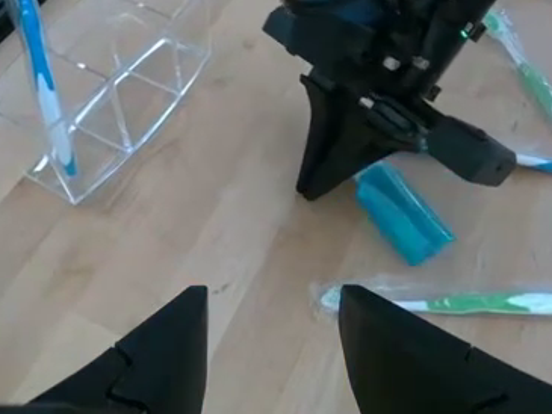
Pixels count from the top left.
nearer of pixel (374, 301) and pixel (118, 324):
pixel (374, 301)
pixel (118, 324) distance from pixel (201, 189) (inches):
4.4
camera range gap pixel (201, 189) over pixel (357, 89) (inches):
2.4
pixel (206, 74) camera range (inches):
16.0
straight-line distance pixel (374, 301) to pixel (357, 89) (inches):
8.3
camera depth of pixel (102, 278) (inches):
12.2
